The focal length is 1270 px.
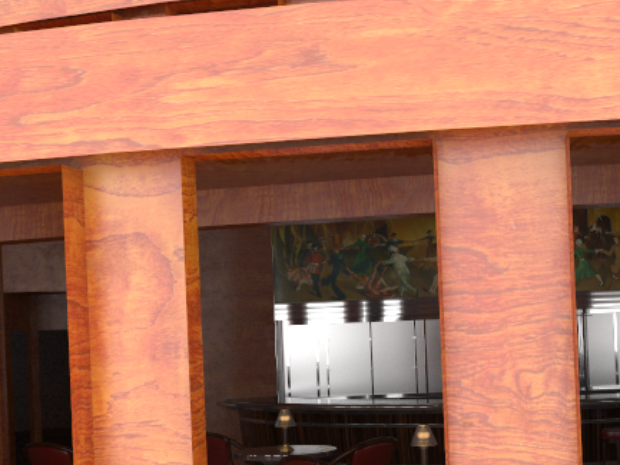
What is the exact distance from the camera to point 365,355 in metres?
16.2

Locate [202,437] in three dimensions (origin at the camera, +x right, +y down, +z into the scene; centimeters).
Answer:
(-37, 70, 429)

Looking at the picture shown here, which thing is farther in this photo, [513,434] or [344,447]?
[344,447]

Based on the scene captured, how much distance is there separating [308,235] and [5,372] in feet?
26.6

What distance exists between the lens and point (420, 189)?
22.0 feet

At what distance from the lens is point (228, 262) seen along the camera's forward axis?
15877mm

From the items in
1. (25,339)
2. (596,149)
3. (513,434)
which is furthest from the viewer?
(25,339)

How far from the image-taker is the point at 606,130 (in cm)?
406

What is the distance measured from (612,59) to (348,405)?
32.6ft

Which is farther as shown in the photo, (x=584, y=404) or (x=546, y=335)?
(x=584, y=404)

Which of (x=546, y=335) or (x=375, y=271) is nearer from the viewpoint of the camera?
(x=546, y=335)

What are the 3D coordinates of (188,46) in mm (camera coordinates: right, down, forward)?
(-397, -604, 4204)

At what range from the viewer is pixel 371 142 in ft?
14.0

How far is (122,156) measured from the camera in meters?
4.47

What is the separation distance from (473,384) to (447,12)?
120cm

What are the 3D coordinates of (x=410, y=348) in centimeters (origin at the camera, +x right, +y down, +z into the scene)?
(129, 149, 1623)

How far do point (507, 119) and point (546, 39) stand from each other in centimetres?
27

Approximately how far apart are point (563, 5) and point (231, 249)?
1207 cm

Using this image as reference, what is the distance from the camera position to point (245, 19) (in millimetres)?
4169

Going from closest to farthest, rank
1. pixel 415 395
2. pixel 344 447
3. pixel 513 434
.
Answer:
pixel 513 434 < pixel 344 447 < pixel 415 395

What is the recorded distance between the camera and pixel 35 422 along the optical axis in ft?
53.1

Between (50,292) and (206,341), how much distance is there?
6.56 ft

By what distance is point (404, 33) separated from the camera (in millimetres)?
4058
